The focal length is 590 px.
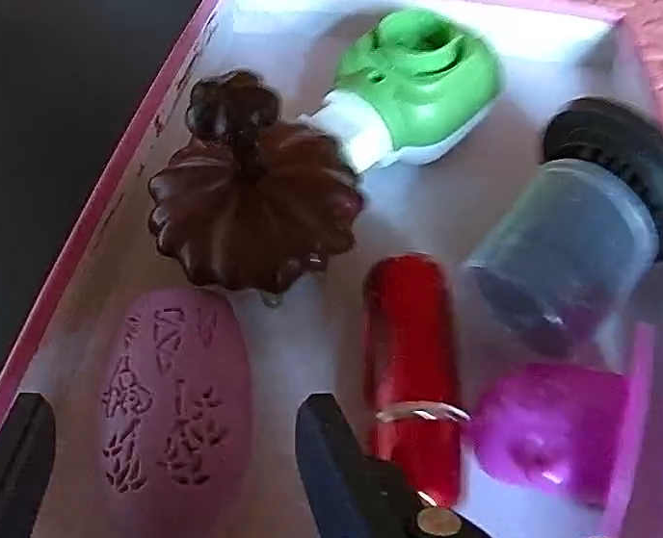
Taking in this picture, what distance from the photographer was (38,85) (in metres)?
0.32

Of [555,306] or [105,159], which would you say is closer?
[555,306]

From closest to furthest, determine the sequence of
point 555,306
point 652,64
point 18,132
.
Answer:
point 555,306, point 652,64, point 18,132

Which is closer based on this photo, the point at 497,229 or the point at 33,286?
the point at 497,229

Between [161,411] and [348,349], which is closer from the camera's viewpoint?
[161,411]

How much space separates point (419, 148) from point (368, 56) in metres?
0.04

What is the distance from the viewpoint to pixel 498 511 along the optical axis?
5.79 inches

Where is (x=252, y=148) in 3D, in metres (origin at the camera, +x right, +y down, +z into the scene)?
(-0.021, -0.032, 0.156)

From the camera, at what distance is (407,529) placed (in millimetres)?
81

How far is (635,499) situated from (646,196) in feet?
0.27

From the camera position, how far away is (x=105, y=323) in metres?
0.18

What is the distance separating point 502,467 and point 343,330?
0.06m

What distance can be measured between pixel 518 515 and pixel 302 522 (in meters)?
0.06

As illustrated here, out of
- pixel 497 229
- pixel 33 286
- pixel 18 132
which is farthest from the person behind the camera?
pixel 18 132

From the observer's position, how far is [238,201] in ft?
0.53

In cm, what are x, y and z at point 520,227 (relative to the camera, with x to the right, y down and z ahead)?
(5.0, -1.0, 15.0)

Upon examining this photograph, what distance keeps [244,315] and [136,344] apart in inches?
1.58

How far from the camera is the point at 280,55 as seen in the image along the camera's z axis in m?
0.25

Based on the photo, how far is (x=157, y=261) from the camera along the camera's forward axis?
0.617 ft

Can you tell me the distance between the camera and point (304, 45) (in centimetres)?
25.3

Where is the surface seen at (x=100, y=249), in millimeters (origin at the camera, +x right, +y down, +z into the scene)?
(-72, -6, 177)

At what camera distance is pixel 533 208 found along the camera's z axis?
0.15 meters

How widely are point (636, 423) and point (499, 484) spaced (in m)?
0.05
